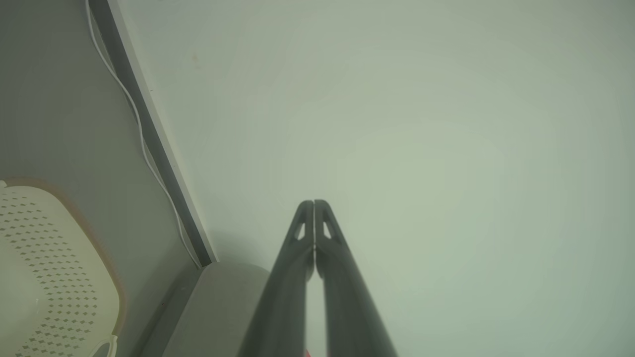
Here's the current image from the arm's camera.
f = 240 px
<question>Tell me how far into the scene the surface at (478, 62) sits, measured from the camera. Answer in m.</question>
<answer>0.534 meters</answer>
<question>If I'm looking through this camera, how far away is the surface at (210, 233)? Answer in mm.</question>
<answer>854 millimeters</answer>
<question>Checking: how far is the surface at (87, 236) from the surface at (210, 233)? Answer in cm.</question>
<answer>51.9 centimeters</answer>
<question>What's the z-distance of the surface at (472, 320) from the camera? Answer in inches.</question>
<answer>40.1 inches</answer>
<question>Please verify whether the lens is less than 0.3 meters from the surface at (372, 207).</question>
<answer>no</answer>
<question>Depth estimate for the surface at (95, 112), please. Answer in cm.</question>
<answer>51.5 centimeters</answer>
